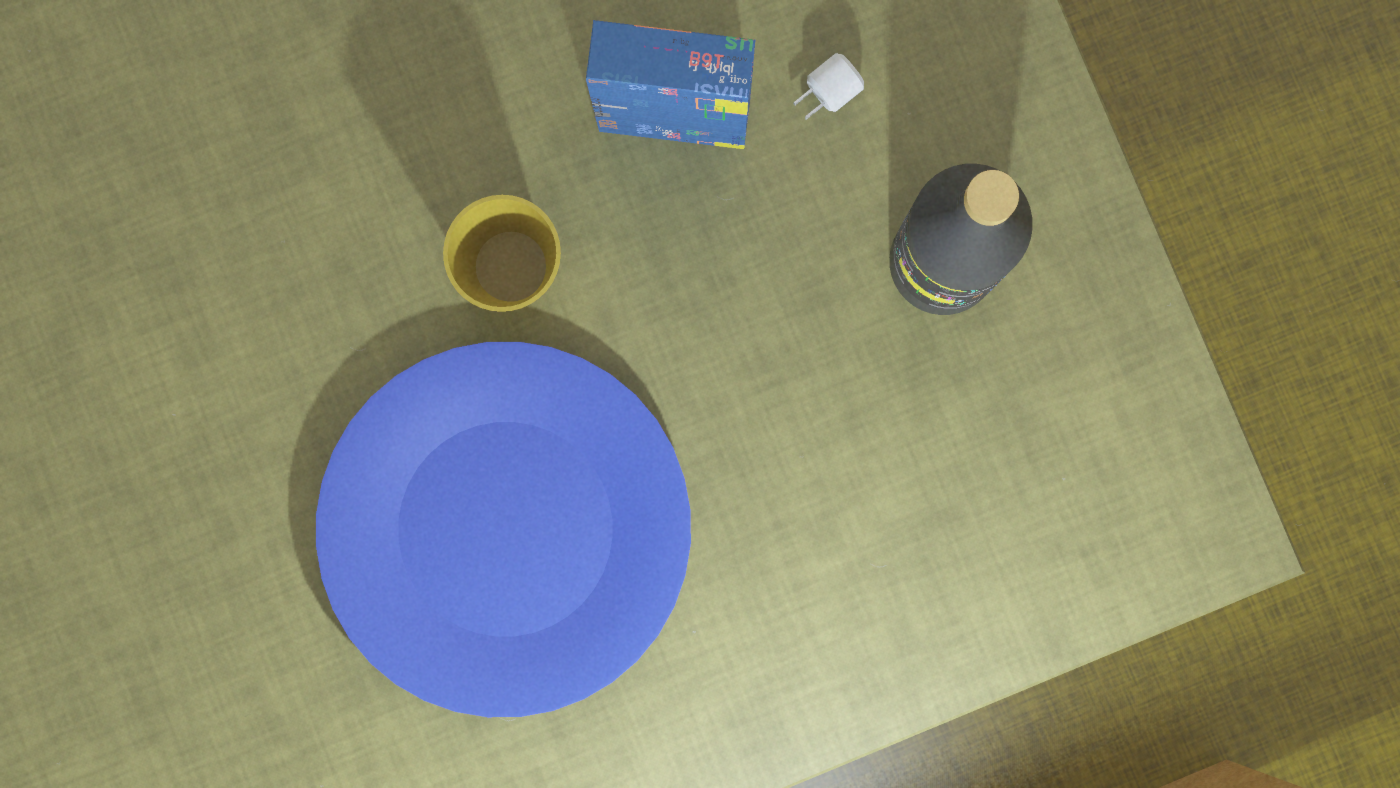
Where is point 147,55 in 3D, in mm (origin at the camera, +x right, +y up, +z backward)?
(-389, 238, -1734)

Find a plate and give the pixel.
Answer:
[503, 529]

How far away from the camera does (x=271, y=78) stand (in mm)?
1732

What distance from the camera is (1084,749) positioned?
7.792 ft

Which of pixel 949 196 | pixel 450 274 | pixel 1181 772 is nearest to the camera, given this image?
pixel 949 196

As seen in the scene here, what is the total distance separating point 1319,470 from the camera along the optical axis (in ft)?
7.852

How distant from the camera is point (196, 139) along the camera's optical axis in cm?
172.9

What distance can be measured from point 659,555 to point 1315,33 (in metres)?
1.074

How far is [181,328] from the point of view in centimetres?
172.0

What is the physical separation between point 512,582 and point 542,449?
0.094 metres

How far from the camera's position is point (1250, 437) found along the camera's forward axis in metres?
2.396

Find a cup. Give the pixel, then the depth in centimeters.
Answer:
(501, 253), 171.9 centimeters

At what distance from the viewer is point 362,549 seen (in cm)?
169.7

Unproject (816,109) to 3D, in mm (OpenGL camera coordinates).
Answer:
(81, 198, -1712)

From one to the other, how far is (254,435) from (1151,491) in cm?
62.5

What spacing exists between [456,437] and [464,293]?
11.9 centimetres

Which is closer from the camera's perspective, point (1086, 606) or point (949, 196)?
point (949, 196)

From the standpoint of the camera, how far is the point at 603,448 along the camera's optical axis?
1.705 meters

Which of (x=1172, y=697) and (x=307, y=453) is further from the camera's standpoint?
(x=1172, y=697)
